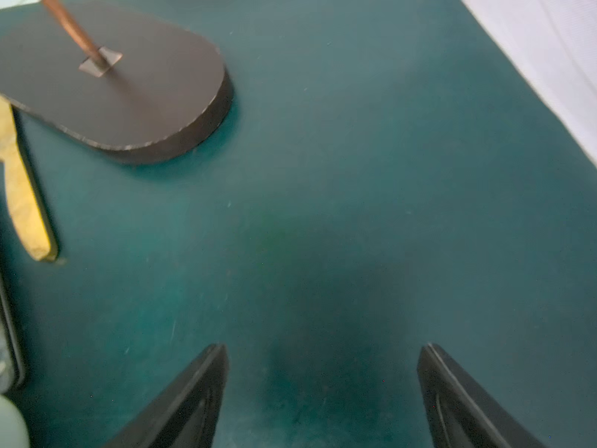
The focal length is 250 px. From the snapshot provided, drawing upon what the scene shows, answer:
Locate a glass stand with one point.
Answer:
(105, 77)

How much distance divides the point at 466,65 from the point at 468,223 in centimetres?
15.4

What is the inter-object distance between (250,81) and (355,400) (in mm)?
241

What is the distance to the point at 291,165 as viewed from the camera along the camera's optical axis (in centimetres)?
19.3

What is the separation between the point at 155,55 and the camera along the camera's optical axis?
0.22m

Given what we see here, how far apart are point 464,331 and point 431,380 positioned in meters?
0.07

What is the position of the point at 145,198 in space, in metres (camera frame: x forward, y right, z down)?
(0.192, -0.111, -0.018)

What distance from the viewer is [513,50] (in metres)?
0.21

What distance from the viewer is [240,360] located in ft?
0.47

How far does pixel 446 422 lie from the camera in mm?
77

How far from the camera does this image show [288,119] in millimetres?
210

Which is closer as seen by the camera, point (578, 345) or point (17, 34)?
point (578, 345)

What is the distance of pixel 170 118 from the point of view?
7.60 inches

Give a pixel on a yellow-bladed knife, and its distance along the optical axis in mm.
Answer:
(17,185), 195 mm

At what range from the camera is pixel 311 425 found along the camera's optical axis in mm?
130

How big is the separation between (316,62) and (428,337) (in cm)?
23.1

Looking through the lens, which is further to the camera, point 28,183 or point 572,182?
point 28,183

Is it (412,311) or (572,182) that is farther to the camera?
(572,182)

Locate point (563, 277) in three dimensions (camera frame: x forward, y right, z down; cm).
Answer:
(14.5, 16.5, 3.1)
